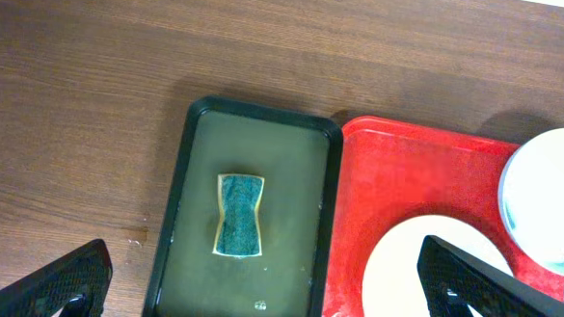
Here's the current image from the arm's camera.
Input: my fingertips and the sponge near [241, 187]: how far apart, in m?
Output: It's 0.267 m.
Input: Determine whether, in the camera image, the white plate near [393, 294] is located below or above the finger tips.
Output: In the camera image, the white plate near [393, 294] is below the finger tips.
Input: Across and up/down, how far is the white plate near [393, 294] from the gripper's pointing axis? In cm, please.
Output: It's 15.4 cm right and 25.9 cm down.
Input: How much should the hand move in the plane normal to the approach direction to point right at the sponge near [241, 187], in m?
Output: Move 0.030 m left and 0.131 m down.
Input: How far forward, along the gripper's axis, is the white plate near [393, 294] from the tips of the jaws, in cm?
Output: 18.9 cm along the approach axis.
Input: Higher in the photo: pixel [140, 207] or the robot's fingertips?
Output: Pixel [140, 207] is higher in the photo.
